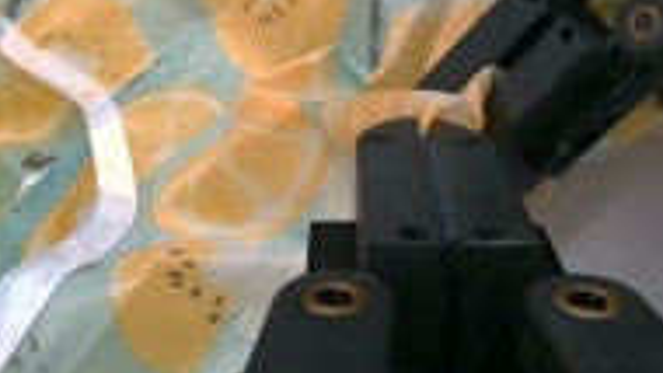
The spot at <511, 162> and the spot at <347, 311> differ in depth, and the closer of them is the spot at <347, 311>.
The distance from the camera to the spot at <514, 343> is 7.8 cm.
The distance separating the spot at <413, 120> and the spot at <448, 346> is roughly 4.7 cm.
